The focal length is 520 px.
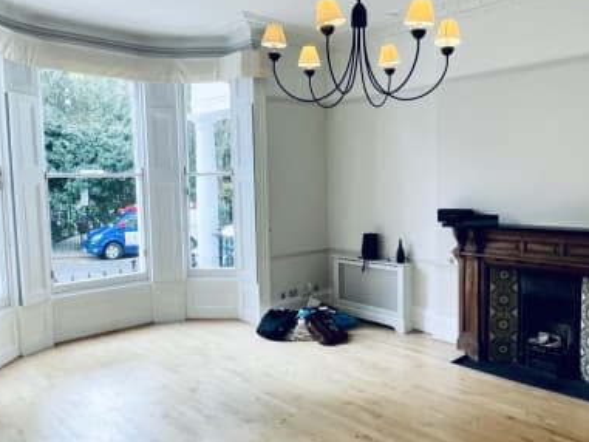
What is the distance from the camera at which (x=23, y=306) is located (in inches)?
187

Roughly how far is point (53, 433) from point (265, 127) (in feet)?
11.0

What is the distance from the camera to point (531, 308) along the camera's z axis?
409cm

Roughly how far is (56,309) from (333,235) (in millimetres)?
2970

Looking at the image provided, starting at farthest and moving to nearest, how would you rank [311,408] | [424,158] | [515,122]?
[424,158]
[515,122]
[311,408]

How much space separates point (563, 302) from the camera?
3903 millimetres

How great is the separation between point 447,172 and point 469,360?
5.49 feet

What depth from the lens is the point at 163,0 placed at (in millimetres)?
4479

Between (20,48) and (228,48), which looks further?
(228,48)

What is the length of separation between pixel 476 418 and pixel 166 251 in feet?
11.9

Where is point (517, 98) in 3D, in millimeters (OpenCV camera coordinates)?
(1830, -1002, 4172)

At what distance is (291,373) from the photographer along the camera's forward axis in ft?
13.8

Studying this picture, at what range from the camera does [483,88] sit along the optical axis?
4.38 meters

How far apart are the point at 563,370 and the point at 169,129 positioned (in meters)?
4.34

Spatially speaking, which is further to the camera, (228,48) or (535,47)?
(228,48)

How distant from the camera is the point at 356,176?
5.74 metres

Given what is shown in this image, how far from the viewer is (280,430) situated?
10.7 feet

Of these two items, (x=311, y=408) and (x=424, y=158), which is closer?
(x=311, y=408)

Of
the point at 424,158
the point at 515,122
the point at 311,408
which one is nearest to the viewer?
the point at 311,408

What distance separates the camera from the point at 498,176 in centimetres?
434

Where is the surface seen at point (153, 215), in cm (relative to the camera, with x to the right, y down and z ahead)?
(-146, -5, 558)

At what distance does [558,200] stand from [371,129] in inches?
84.3

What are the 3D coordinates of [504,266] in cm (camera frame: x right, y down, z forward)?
(173, 37, 417)
